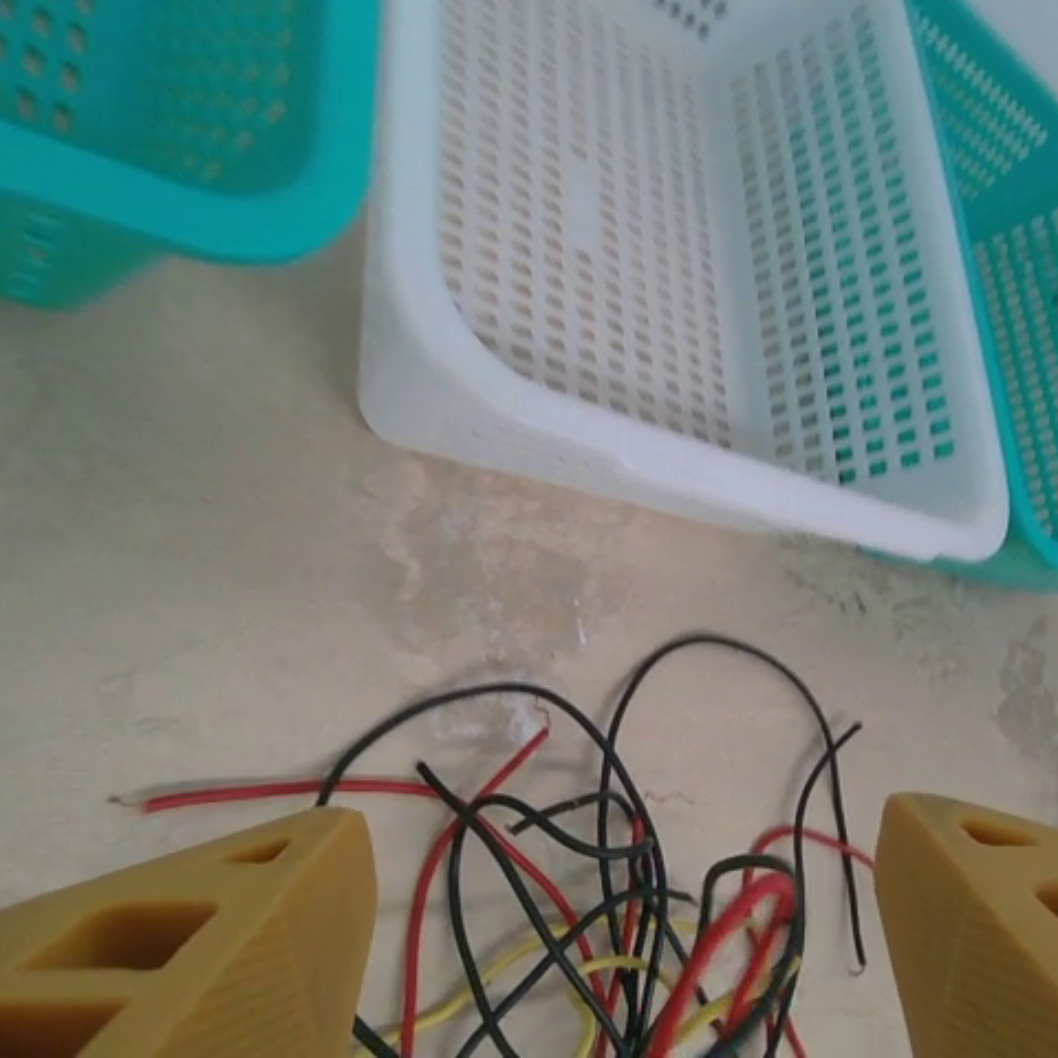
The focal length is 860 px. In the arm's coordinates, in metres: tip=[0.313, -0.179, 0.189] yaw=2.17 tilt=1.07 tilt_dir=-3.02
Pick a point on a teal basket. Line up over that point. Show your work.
Teal basket: at (73, 104)
Spot straight below the gripper: (166, 879)
Offset right in the image: about -0.074 m
Offset up in the image: about 0.206 m
Image right, in the arm's axes = (cos(yaw), sin(yaw)) = (cos(2.17), sin(2.17)) = (-0.564, 0.826)
Image up, in the arm's axes = (-sin(yaw), cos(yaw)) = (-0.826, -0.564)
Move = offset right * image right + offset up * image up = -0.074 * (-0.564, 0.826) + 0.206 * (-0.826, -0.564) = (-0.128, -0.177) m
Goal = tip + move = (0.313, -0.179) + (-0.128, -0.177) = (0.185, -0.356) m
Length of the move = sqrt((-0.128)^2 + (-0.177)^2) = 0.218 m
Lined up before the move (within 0.02 m)? 0.218 >= 0.02, so no
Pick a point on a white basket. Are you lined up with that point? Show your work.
White basket: at (666, 281)
Spot straight below the gripper: (166, 879)
Offset right in the image: about 0.157 m
Offset up in the image: about 0.264 m
Image right, in the arm's axes = (cos(yaw), sin(yaw)) = (cos(2.17), sin(2.17)) = (-0.564, 0.826)
Image up, in the arm's axes = (-sin(yaw), cos(yaw)) = (-0.826, -0.564)
Move = offset right * image right + offset up * image up = 0.157 * (-0.564, 0.826) + 0.264 * (-0.826, -0.564) = (-0.307, -0.019) m
Goal = tip + move = (0.313, -0.179) + (-0.307, -0.019) = (0.006, -0.198) m
Length of the move = sqrt((-0.307)^2 + (-0.019)^2) = 0.308 m
Lined up (within 0.02 m)? 0.308 >= 0.02, so no
